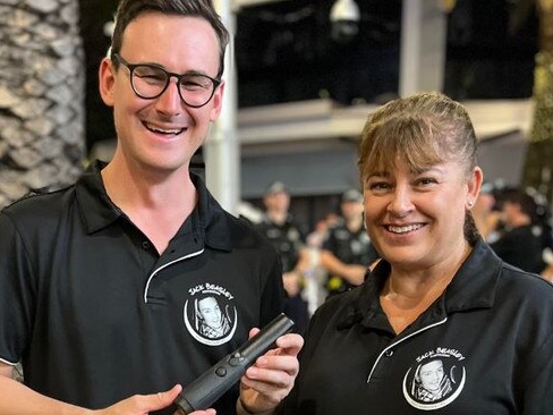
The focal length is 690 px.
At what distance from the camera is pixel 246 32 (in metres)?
19.0

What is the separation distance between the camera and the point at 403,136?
151 centimetres

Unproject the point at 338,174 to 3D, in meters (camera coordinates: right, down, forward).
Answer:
(1.57, -0.85, 17.53)

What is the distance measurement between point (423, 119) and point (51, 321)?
0.92 meters

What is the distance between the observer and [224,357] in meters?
1.42

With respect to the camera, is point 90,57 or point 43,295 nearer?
point 43,295

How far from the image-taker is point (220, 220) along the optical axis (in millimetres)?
1685

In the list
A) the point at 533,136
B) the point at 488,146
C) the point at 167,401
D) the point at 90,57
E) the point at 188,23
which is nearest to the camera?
the point at 167,401

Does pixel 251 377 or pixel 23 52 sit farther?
pixel 23 52

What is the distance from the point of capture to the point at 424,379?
1467 millimetres

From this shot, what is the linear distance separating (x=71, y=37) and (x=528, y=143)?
28.8 ft

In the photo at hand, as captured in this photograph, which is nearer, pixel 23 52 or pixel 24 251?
pixel 24 251

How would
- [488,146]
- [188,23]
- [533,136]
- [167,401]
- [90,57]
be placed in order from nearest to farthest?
1. [167,401]
2. [188,23]
3. [90,57]
4. [533,136]
5. [488,146]

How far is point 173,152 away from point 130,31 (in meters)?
0.28

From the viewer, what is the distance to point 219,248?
162cm

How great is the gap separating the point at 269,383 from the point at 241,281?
30cm

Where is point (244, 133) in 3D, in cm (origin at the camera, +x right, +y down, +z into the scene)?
(-83, -190, 1758)

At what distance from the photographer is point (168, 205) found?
1.60 meters

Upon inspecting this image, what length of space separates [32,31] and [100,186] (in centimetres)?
220

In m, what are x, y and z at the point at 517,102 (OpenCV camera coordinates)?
(5.11, -2.23, 14.78)

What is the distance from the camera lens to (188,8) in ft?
4.85

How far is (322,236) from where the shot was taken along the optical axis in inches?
330

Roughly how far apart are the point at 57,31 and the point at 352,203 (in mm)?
4156
